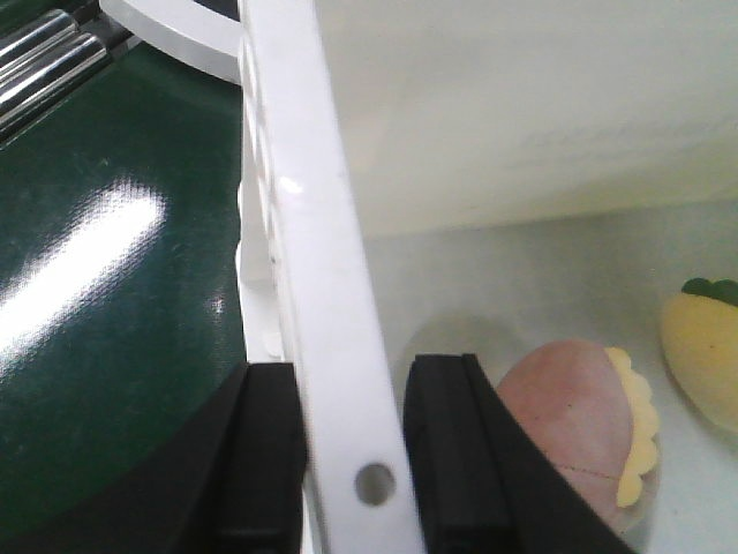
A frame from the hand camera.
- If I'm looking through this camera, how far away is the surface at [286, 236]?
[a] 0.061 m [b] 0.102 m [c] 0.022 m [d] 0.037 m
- b
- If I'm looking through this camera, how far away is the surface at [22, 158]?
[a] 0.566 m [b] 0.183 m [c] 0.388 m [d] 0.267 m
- c
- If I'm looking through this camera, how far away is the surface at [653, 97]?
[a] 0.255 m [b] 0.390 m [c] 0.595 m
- a
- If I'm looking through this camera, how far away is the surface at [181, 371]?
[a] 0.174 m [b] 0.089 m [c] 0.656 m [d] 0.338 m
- d
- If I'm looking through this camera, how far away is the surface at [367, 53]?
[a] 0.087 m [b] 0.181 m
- b
